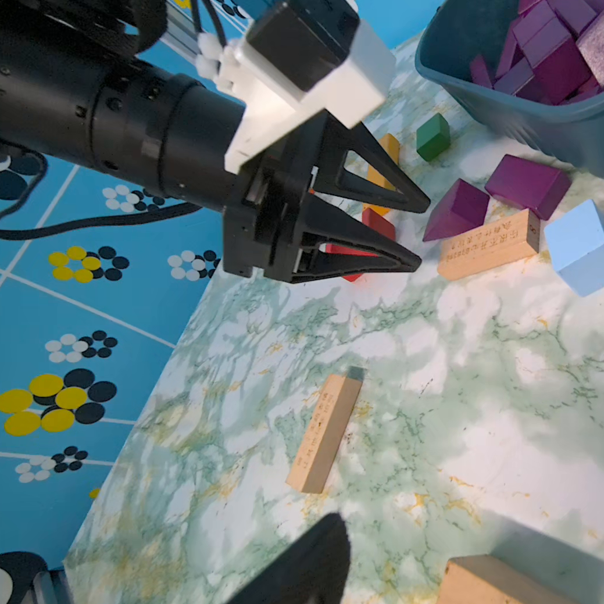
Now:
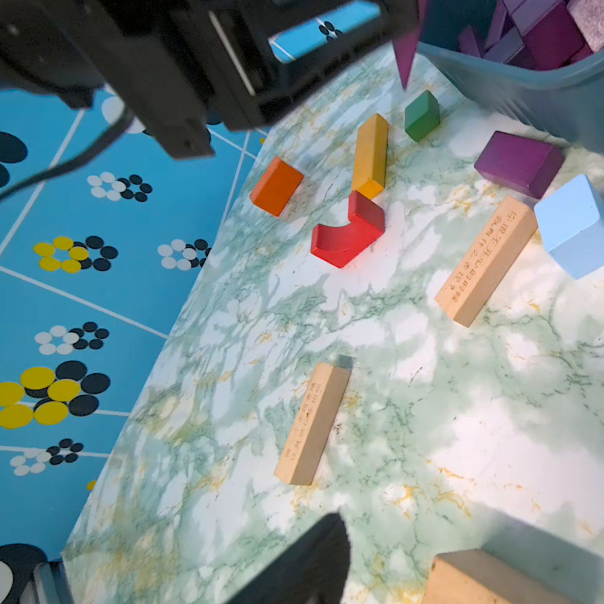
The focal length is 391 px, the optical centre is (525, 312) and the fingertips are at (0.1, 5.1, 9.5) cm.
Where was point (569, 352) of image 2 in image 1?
[576, 366]
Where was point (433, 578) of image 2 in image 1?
[447, 581]
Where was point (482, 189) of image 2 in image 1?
[491, 208]
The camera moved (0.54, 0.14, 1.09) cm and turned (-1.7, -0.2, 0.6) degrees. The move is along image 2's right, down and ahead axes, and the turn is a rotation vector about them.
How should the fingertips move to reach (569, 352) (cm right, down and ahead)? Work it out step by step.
In image 1: (576, 366)
Lens distortion: small
Without the rotation = (576, 366) rotated by (1.7, 0.2, -0.6) degrees = (578, 354)
Disparity in x = 578 - 569 = 9 px, too small to triangulate
Depth ≈ 18.8 cm
Right of the camera = (x - centre x) × depth / focal length = (569 - 525) × 18.8 / 391 = 2.1 cm
Down from the camera = (y - centre y) × depth / focal length = (352 - 312) × 18.8 / 391 = 1.9 cm
Offset = (right, down, depth) - fingertips = (2.1, 1.9, 18.8) - (0.1, 5.1, 9.5) = (2.0, -3.2, 9.3) cm
If I closed now, would that point be between the fingertips? no
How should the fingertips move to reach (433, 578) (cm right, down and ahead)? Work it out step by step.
In image 1: (447, 581)
Lens distortion: small
Without the rotation = (447, 581) rotated by (1.7, 0.2, -0.6) degrees = (453, 565)
Disparity in x = 453 - 433 = 20 px
Pixels from centre = 453 - 525 = -72 px
Depth = (focal length × move right - pixels from centre × move ahead) / disparity = (391 × 0.54 - (-72) × 1.09) / 20 = (211.14 - (-78.48)) / 20 = 289.62 / 20 = 14.5 cm
Right of the camera ≈ -3.4 cm
Down from the camera ≈ 9.3 cm
Offset = (right, down, depth) - fingertips = (-3.4, 9.3, 14.5) - (0.1, 5.1, 9.5) = (-3.5, 4.2, 5.0) cm
If I closed now, would that point be between the fingertips? no
